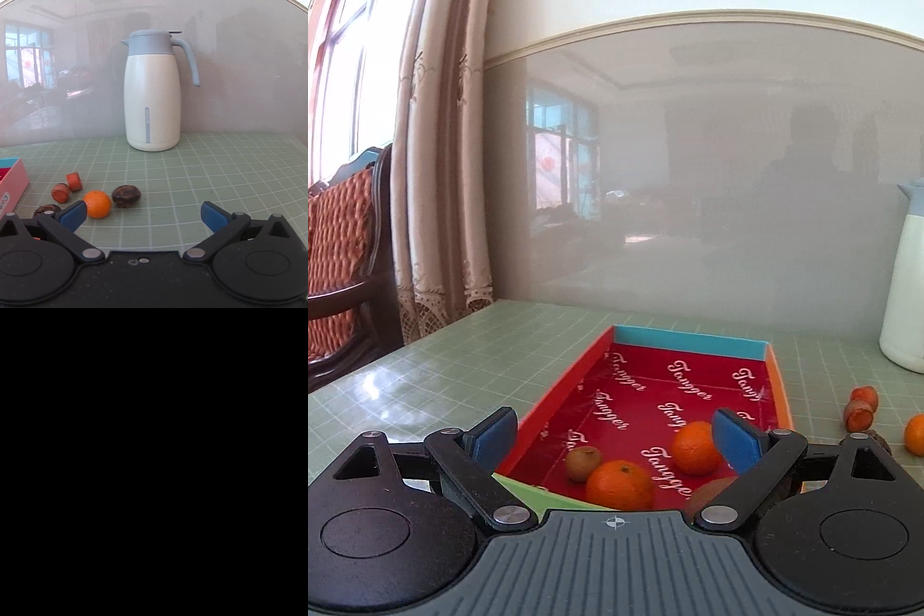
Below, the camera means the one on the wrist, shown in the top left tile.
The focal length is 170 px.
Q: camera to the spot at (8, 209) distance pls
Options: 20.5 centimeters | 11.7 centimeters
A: 20.5 centimeters
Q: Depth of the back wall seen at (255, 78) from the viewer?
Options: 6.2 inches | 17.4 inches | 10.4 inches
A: 17.4 inches
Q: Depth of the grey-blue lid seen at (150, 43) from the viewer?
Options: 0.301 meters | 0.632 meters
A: 0.301 meters
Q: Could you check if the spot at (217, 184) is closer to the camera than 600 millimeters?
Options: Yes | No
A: Yes
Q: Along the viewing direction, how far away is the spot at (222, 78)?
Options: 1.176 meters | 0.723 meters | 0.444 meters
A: 0.444 meters
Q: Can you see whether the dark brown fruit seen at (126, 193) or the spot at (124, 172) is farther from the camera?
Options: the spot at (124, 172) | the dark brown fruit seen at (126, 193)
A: the spot at (124, 172)
